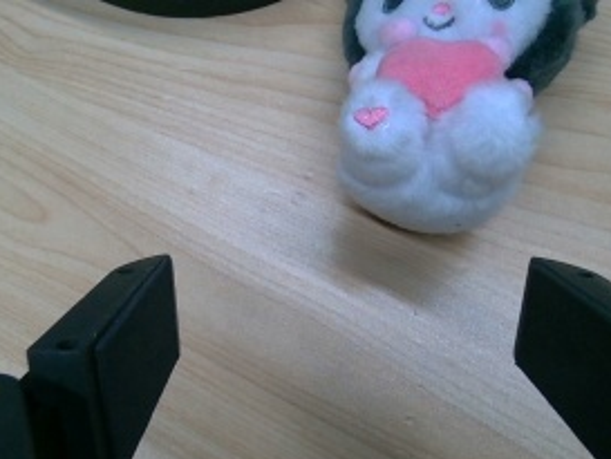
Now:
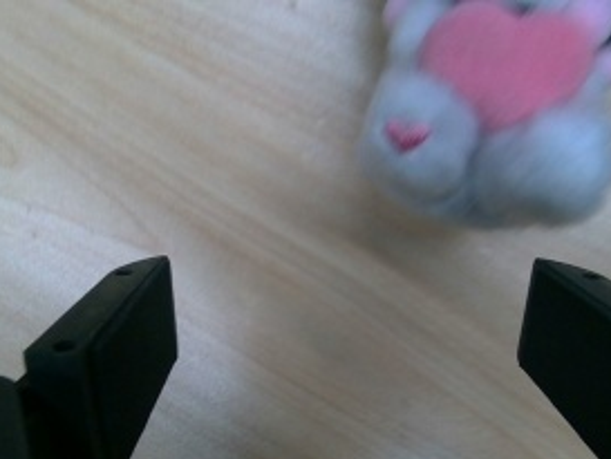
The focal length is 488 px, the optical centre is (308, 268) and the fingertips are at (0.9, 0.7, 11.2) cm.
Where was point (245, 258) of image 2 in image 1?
[242, 286]
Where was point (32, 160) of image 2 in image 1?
[58, 216]
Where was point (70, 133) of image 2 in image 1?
[95, 195]
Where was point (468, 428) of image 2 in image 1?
[480, 444]
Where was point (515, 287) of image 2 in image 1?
[500, 301]
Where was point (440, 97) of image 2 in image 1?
[393, 87]
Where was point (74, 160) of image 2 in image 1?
[96, 215]
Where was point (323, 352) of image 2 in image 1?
[321, 371]
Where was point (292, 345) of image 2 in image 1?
[288, 366]
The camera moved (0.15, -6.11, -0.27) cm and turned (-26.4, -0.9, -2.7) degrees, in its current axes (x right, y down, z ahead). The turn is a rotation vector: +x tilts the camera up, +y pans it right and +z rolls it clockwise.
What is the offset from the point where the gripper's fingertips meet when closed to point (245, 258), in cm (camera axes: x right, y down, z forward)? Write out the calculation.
In image 1: (242, 286)
Lens distortion: small
Corrected for the turn = (242, 286) rotated by (26.4, 0.9, 2.7) degrees = (249, 45)
Disparity in y = 45 - 258 = -213 px
Pixels from centre = 45 - 268 = -223 px
Depth = (focal length * move down - pixels from centre * move ahead) / disparity = (488 * (-6.11) - (-223) * (-0.27)) / (-213) = (-2981.68 - 60.21) / (-213) = -3041.89 / (-213) = 14.3 cm
Right of the camera = (x - centre x) * depth / focal length = (245 - 308) * 14.3 / 488 = -1.8 cm
Down from the camera = (y - centre y) * depth / focal length = (258 - 268) * 14.3 / 488 = -0.3 cm
Offset = (right, down, depth) - fingertips = (-1.8, -0.3, 14.3) - (0.9, 0.7, 11.2) = (-2.7, -1.0, 3.1) cm
If I closed now, would that point be between the fingertips? no
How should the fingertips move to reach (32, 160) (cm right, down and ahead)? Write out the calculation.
In image 1: (58, 216)
Lens distortion: small
Corrected for the turn = (58, 216) rotated by (26.4, 0.9, 2.7) degrees = (32, -56)
Disparity in y = -56 - 160 = -216 px
Pixels from centre = -56 - 268 = -324 px
Depth = (focal length * move down - pixels from centre * move ahead) / disparity = (488 * (-6.11) - (-324) * (-0.27)) / (-216) = (-2981.68 - 87.48) / (-216) = -3069.16 / (-216) = 14.2 cm
Right of the camera = (x - centre x) * depth / focal length = (32 - 308) * 14.2 / 488 = -8.0 cm
Down from the camera = (y - centre y) * depth / focal length = (160 - 268) * 14.2 / 488 = -3.1 cm
Offset = (right, down, depth) - fingertips = (-8.0, -3.1, 14.2) - (0.9, 0.7, 11.2) = (-8.9, -3.8, 3.0) cm
If I closed now, would that point be between the fingertips? no
